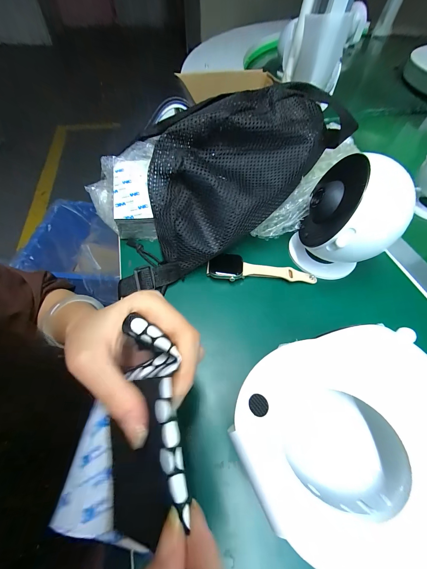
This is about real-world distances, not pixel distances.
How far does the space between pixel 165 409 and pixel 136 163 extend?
0.335 m

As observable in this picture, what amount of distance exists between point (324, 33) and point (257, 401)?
535mm

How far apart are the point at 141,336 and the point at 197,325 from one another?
7.84 inches

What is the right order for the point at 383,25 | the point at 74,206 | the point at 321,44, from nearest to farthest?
the point at 321,44
the point at 74,206
the point at 383,25

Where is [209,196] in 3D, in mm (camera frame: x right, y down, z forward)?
(-4, -90, 233)

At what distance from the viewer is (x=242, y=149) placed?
247 millimetres

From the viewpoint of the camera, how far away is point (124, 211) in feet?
0.923

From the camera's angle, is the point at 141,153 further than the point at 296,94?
Yes

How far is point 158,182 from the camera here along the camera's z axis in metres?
0.236

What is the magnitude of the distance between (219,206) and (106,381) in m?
0.186

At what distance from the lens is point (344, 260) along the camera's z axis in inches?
9.68

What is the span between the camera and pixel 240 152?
0.817 ft

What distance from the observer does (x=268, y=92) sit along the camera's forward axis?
254 millimetres

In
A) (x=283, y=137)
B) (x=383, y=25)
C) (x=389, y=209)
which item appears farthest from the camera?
(x=383, y=25)

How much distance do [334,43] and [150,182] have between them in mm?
401

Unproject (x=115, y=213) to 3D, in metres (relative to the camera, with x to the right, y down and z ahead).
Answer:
(-0.118, -0.086, 0.276)

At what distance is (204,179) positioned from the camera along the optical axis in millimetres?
225

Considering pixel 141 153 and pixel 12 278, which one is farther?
pixel 141 153

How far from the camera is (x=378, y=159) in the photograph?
0.672 ft

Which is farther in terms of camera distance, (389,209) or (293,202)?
(293,202)

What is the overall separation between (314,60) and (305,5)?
0.252 ft

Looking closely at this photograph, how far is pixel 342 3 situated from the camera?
326mm

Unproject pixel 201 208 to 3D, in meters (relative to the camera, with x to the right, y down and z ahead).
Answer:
(-0.013, -0.080, 0.241)
